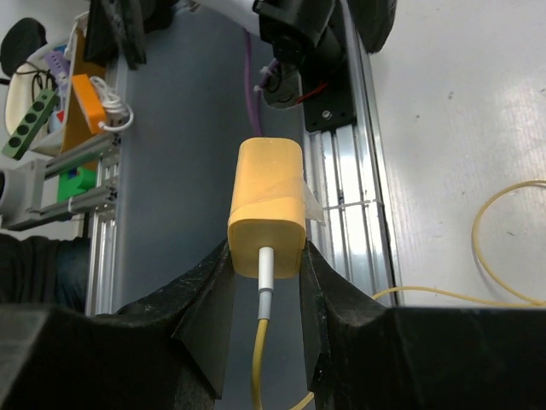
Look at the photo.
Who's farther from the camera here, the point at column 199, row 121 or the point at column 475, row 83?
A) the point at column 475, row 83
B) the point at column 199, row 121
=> B
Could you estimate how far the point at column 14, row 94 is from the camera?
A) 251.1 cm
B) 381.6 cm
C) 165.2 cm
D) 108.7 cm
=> D
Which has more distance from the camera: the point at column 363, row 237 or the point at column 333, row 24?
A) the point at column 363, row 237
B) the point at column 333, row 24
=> B
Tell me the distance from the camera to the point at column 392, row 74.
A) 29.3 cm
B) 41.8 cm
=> B
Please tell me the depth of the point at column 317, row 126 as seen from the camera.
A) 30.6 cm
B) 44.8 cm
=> B
